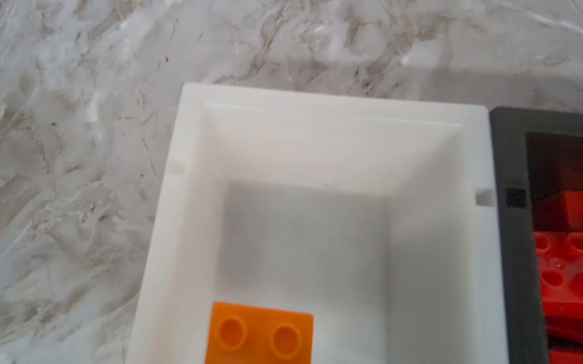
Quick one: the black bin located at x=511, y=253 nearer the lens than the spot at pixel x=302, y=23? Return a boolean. true
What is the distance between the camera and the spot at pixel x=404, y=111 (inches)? It's 5.2 in away.
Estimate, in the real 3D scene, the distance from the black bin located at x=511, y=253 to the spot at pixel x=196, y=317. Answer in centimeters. 13.0 cm
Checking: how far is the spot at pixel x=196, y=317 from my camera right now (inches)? The spot at pixel x=196, y=317 sits about 5.8 in away.
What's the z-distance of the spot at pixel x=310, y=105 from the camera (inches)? 5.1 in, roughly.
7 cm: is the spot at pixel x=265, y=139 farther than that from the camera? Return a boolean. true
